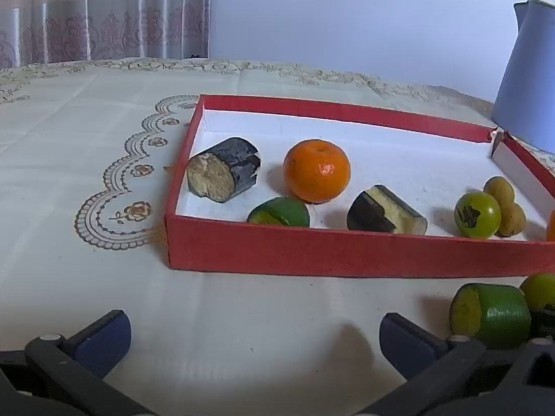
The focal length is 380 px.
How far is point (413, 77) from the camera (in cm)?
104.4
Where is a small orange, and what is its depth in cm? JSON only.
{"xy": [315, 166], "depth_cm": 22.9}
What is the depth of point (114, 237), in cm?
20.5
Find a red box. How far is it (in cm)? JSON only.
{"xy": [434, 145], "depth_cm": 34.1}
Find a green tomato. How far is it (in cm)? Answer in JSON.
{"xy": [476, 210], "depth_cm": 21.6}
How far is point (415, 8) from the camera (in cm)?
92.2
